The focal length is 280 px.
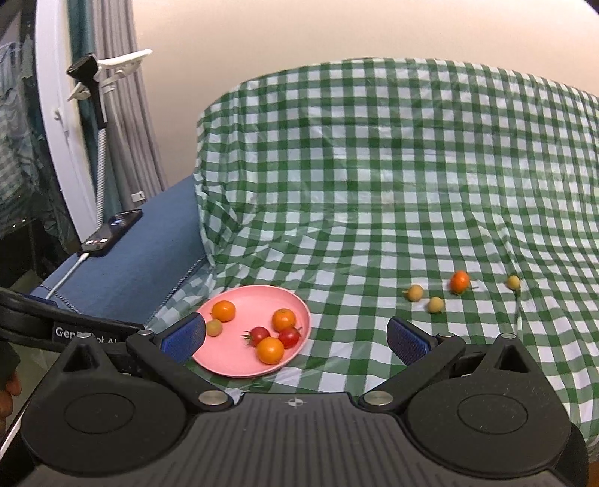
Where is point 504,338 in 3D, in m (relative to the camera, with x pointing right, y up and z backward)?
(0.072, -0.030, -0.074)

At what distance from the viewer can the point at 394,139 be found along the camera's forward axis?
66.1 centimetres

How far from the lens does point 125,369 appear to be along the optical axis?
73 millimetres

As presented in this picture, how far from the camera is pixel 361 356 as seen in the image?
0.367 m

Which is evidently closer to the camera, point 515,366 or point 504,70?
point 515,366

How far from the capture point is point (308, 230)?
68.2 centimetres

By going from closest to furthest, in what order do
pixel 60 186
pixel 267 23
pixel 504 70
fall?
1. pixel 504 70
2. pixel 267 23
3. pixel 60 186

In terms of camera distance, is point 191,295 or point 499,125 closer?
point 191,295

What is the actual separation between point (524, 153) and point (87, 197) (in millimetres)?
1581

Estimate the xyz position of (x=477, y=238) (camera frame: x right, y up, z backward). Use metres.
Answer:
(0.417, 0.029, -0.549)

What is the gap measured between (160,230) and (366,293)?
1.322ft

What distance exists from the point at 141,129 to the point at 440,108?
106.5 centimetres

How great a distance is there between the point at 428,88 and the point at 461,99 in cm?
9.9

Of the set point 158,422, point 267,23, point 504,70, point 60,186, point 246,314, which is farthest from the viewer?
point 60,186

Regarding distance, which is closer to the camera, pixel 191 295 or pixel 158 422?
pixel 158 422

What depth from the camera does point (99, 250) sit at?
0.380 meters

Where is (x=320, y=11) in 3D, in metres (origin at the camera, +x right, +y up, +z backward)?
(0.076, 0.761, -0.644)

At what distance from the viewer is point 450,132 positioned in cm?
61.9

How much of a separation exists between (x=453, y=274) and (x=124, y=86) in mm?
1219

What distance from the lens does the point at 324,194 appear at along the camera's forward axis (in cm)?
72.4

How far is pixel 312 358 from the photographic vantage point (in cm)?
38.0

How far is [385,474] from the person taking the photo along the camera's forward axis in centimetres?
3.5

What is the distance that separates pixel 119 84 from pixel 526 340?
1.355 m
